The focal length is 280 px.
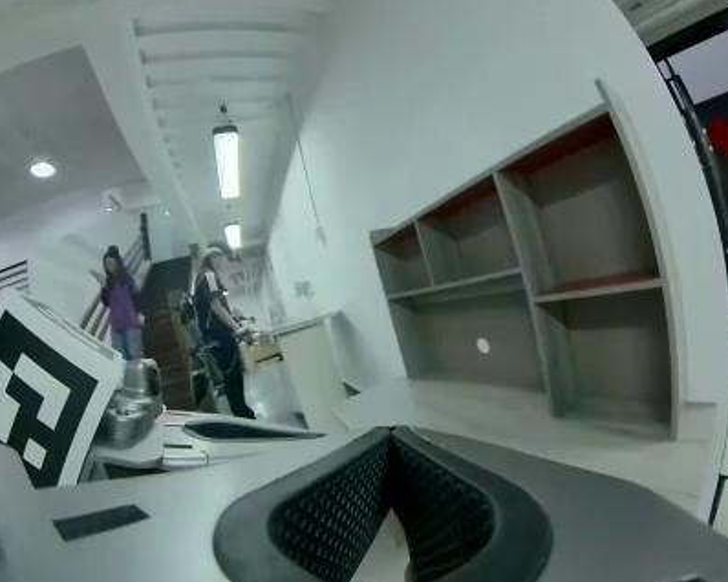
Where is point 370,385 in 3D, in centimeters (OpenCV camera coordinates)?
(3.4, 61.2, 174.3)

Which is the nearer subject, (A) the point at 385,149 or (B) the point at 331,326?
(A) the point at 385,149

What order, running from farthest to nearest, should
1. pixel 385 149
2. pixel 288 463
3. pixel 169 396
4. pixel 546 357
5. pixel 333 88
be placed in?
pixel 169 396 > pixel 333 88 > pixel 385 149 > pixel 546 357 > pixel 288 463

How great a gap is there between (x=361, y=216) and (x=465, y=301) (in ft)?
2.358

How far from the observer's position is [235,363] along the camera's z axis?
190.9 cm

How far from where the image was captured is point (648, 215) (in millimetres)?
267

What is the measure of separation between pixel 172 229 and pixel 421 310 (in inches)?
200.27

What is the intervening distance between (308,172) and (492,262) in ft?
5.167

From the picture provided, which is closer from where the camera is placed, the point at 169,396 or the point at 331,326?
the point at 331,326

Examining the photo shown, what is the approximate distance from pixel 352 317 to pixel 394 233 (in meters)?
0.929

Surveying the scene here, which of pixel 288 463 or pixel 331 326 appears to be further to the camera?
pixel 331 326

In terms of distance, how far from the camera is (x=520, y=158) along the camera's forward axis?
0.449m

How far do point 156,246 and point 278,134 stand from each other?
11.626ft

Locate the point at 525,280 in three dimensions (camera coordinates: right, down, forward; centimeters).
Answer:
(32.4, -2.0, 49.5)

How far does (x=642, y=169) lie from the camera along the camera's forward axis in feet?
0.896

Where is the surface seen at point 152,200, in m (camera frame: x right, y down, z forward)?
(-3.776, -1.559, 4.246)

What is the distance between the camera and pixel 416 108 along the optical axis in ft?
2.669

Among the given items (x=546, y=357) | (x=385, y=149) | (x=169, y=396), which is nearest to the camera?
(x=546, y=357)

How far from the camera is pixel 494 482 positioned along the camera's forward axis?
58 mm

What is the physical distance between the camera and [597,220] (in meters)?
0.427

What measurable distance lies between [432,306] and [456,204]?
1.374 feet

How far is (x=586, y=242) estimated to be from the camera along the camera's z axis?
0.459 metres

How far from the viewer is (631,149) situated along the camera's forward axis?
0.864 feet
